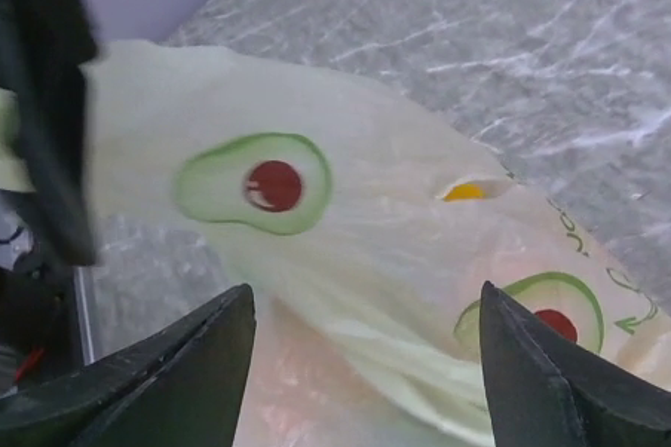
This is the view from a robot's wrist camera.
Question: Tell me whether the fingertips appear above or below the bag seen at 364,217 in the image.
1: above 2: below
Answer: 2

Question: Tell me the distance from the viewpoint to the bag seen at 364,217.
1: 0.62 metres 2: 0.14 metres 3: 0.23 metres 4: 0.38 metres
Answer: 3

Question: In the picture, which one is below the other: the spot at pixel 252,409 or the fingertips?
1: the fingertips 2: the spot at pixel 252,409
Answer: 2

